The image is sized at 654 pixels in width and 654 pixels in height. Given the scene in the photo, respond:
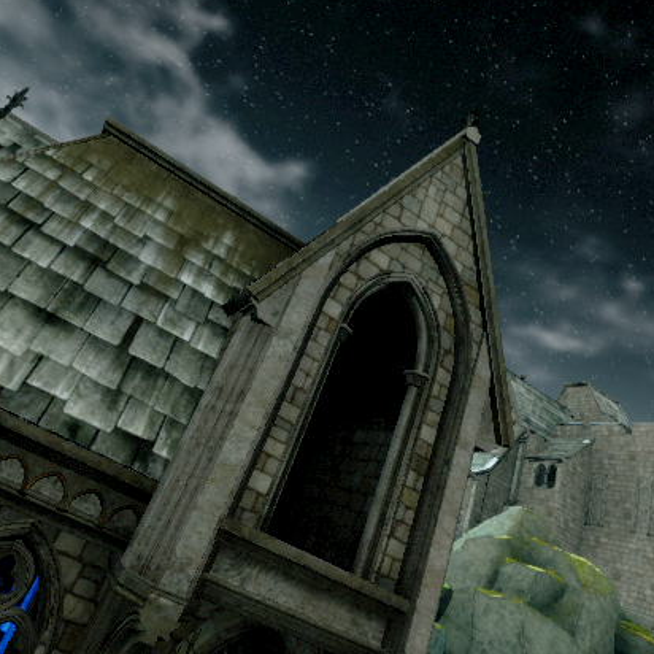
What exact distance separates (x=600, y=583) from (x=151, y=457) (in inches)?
1055

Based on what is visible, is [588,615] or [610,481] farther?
[610,481]

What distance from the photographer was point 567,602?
86.5 ft

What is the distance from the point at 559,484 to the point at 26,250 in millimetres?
39158

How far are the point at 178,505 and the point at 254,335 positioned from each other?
250 centimetres

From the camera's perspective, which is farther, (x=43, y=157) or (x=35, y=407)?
(x=43, y=157)

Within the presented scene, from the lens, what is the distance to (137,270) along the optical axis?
918 cm

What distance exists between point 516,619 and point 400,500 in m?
21.0

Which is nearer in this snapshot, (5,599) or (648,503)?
(5,599)

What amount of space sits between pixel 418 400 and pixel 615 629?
24.2 m

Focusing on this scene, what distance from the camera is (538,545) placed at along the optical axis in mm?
29071

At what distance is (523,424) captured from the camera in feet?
140

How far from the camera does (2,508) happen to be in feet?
22.6

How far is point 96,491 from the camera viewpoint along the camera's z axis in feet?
23.2

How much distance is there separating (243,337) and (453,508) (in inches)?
171

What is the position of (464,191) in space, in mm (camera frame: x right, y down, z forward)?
(2784, -2808, 10212)

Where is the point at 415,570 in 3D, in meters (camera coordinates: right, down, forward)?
(1.30, 3.59, 8.28)

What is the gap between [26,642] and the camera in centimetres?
700

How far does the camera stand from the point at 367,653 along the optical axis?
787 cm

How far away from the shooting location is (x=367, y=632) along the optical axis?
7.87 m

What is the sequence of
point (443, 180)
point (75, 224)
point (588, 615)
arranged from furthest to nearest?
1. point (588, 615)
2. point (443, 180)
3. point (75, 224)

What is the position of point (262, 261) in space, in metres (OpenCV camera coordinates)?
(-1.48, -1.54, 11.38)

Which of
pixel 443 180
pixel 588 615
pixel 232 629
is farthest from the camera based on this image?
pixel 588 615
